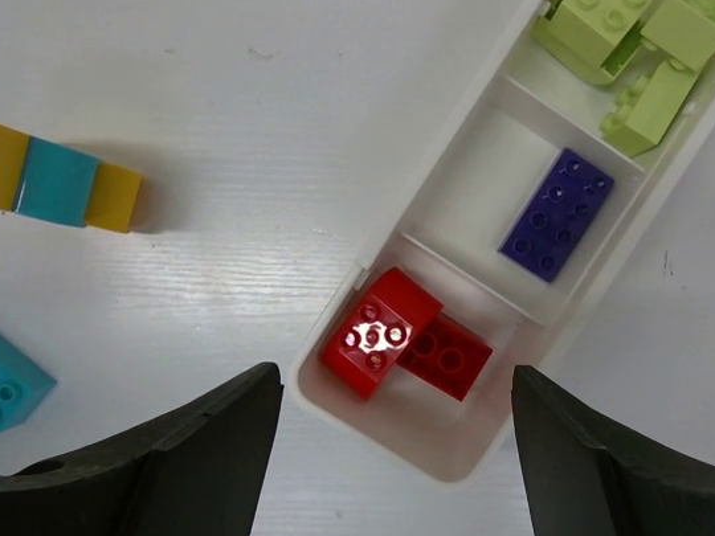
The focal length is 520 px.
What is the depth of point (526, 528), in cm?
29.9
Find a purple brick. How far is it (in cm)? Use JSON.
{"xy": [575, 191], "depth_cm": 26.9}
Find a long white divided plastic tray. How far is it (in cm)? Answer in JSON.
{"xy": [524, 109], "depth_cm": 25.8}
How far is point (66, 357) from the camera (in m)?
0.284
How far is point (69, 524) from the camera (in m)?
0.060
